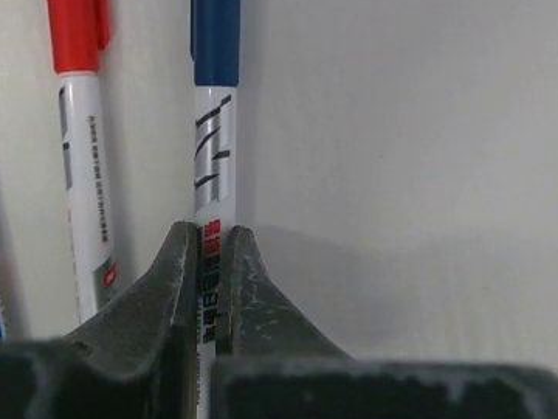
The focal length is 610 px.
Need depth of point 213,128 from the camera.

14.2 cm

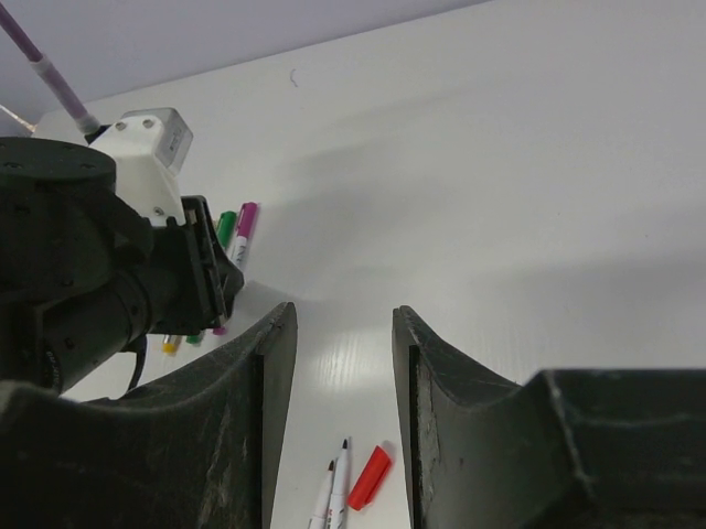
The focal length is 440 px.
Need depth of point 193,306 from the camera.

30.6 cm

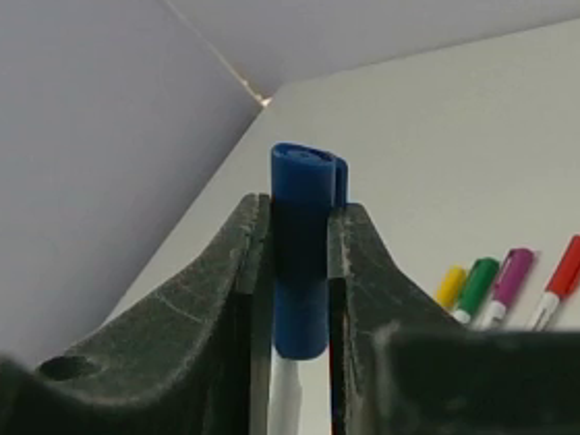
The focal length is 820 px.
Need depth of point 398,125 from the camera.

72.8 cm

